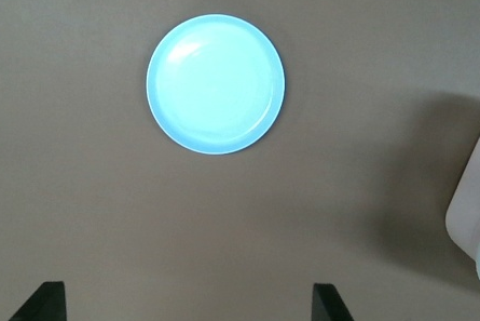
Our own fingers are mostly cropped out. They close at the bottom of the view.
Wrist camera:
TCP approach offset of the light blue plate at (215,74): 41.9 cm
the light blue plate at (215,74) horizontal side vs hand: Right
